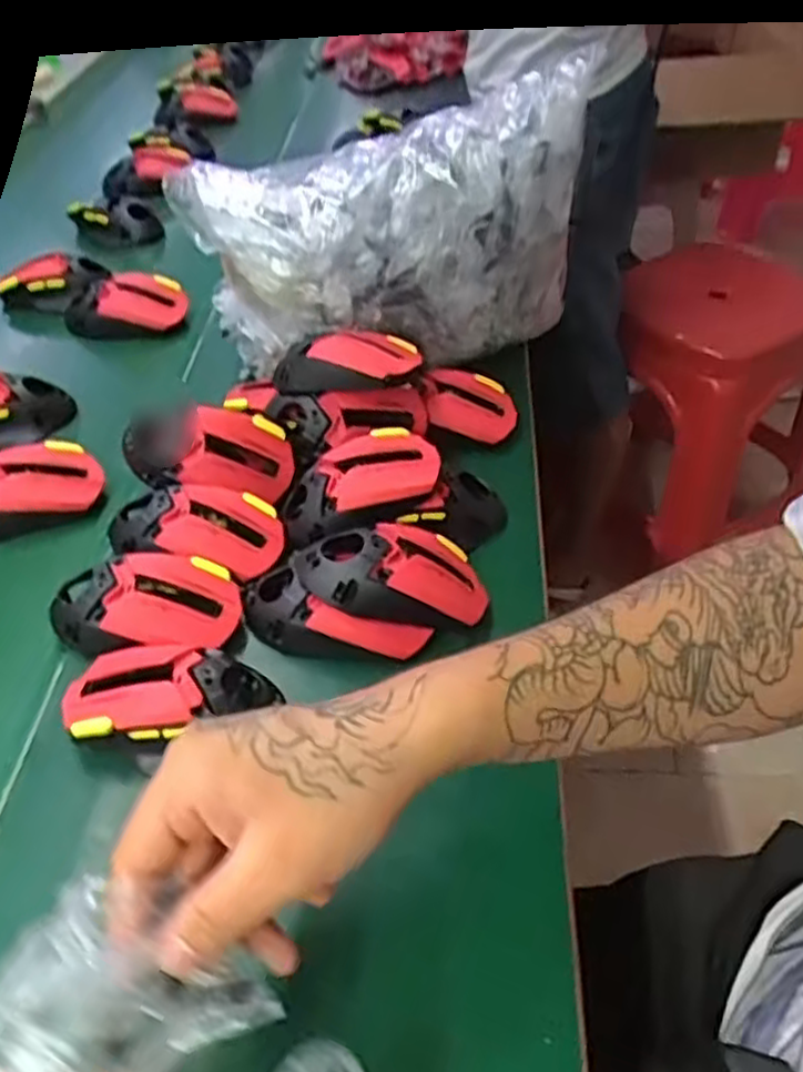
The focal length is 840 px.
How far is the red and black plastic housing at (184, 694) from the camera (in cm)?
47.9
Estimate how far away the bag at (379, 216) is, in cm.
64.8
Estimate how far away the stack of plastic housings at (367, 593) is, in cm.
51.9
